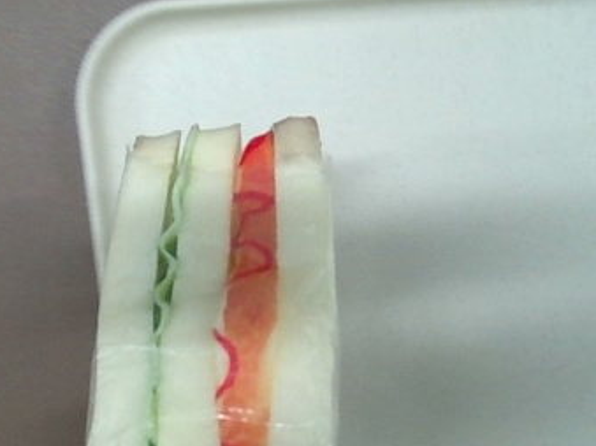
Q: what depth is the sandwich seen at 210,422 at
A: 11.7 centimetres
Q: For this image, determine the depth of the spot at pixel 238,23.
A: 23.9 centimetres
Q: From the camera, how far is the spot at pixel 36,422?
A: 25.4 centimetres
Q: How far is the spot at pixel 162,155 from me, looking through this camera?
A: 15.5 centimetres
Q: Along the viewing direction, how far away is the spot at pixel 36,353?
A: 25.1 centimetres
Q: Distance of the spot at pixel 465,309 from the lens?
A: 25.8 centimetres
Q: dist the sandwich seen at 210,422 to the spot at pixel 162,155?
A: 6.5 centimetres
